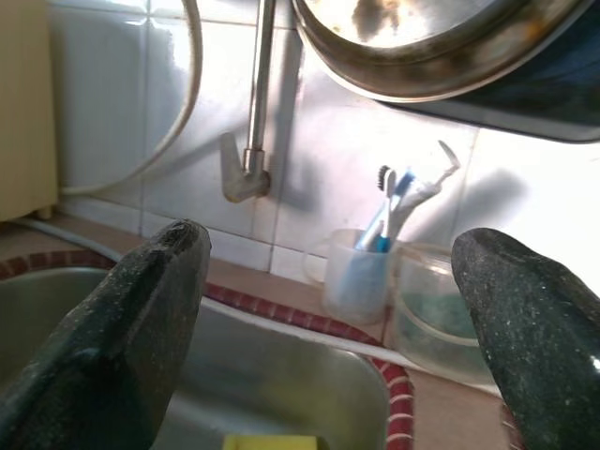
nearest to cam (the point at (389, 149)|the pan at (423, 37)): the pan at (423, 37)
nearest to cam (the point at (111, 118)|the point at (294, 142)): the point at (294, 142)
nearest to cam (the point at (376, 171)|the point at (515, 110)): the point at (515, 110)
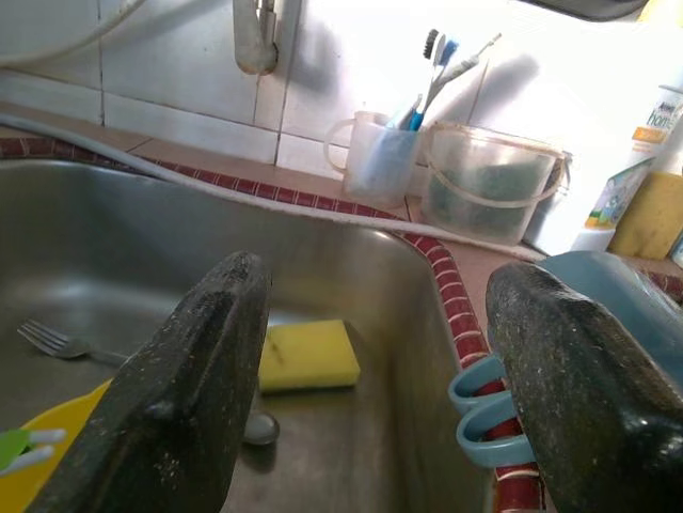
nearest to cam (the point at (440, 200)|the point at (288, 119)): the point at (440, 200)
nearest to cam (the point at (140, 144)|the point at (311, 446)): the point at (311, 446)
